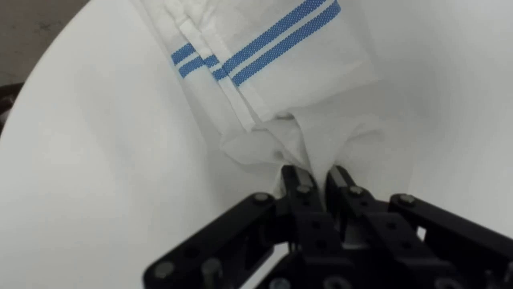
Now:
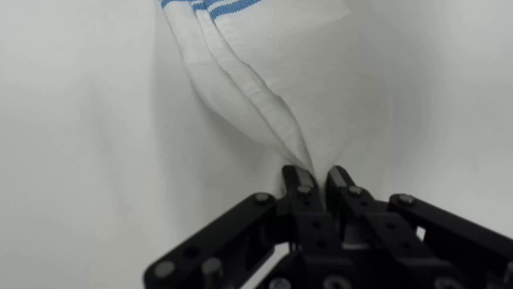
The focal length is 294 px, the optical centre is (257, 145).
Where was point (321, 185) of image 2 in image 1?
on the gripper
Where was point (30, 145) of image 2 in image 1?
[109, 267]
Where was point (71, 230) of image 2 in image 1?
out of view
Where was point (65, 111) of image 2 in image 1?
[134, 231]
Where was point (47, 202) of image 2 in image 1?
out of view
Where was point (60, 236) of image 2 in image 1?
out of view
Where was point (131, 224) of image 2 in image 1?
out of view
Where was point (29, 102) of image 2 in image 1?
[100, 231]
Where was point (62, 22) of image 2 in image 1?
[115, 155]
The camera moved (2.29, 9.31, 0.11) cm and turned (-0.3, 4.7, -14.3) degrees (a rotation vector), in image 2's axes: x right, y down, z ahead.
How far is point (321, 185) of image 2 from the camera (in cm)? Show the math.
Match in image 1: it moves with the camera, so can't triangulate
Estimated depth ≈ 15.1 cm
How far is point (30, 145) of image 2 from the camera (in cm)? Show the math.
Match in image 1: (109, 267)
Lens distortion: small
With the camera's turn undone = (109, 267) rotated by (0.3, -4.7, 14.3) degrees = (51, 226)
Disparity in y = 226 - 145 = 81 px
Pixels from centre = 226 - 145 = 81 px
Depth = (focal length * move down - pixels from centre * move ahead) / disparity = (294 * 9.31 - 81 * 0.11) / 81 = (2737.14 - 8.91) / 81 = 2728.23 / 81 = 33.7 cm
